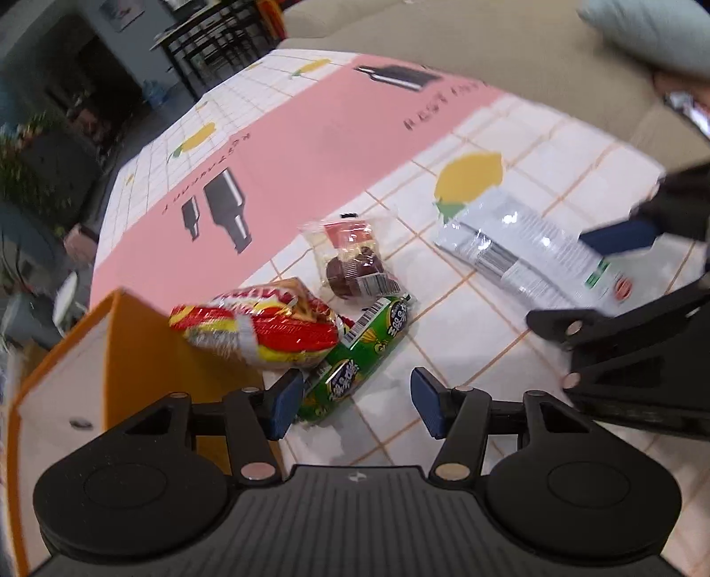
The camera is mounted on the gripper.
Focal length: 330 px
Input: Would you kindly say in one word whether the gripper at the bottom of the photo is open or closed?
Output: Open
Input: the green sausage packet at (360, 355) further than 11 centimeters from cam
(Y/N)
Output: Y
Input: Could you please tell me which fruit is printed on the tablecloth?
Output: Yellow lemons
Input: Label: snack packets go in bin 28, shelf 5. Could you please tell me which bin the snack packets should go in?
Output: Bin 28
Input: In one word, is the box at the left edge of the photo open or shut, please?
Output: Open
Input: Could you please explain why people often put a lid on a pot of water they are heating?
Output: A lid keeps the heat in, so the water boils sooner.
